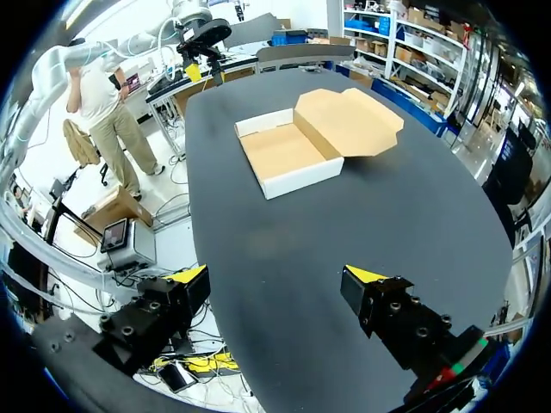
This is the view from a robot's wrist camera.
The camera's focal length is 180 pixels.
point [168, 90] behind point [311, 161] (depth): 67.0 cm.
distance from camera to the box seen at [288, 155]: 34.2 cm.
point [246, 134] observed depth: 39.0 cm.
